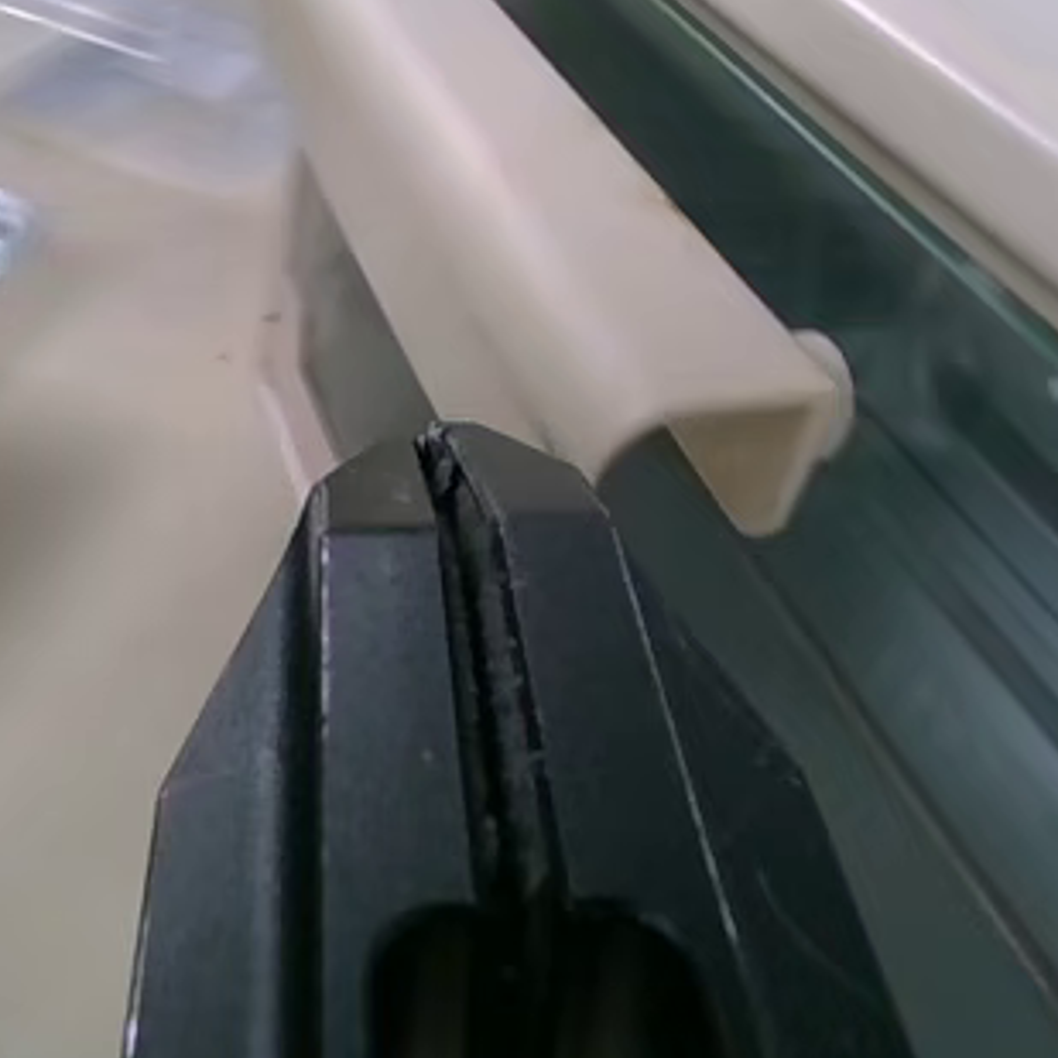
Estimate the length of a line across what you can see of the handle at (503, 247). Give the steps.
Physical size ~ 3.3 cm
Opposite edges: (401, 347), (615, 139)
Size in pixels = sqrt((615 - 401)**2 + (347 - 139)**2) = 298 px
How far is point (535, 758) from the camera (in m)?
0.06
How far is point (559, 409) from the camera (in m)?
0.12
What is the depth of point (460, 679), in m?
0.07
